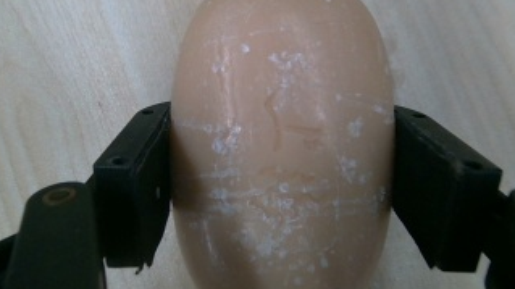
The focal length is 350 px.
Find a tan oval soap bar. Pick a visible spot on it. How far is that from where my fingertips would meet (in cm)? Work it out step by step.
Where the fingertips would meet: pixel (270, 120), depth: about 11.2 cm
Tan oval soap bar: pixel (283, 136), depth: about 7.2 cm
Ahead = object depth - fingertip depth = 7.2 - 11.2 = -4.0 cm
Right of the fingertips: about -0.1 cm
Down from the fingertips: about 0.1 cm
Straight-line distance = sqrt(ahead^2 + right^2 + down^2) = sqrt((-4.0)^2 + (-0.1)^2 + 0.1^2) = 4.0 cm
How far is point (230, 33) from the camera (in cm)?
7.6
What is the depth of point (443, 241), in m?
0.068
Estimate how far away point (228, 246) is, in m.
0.073
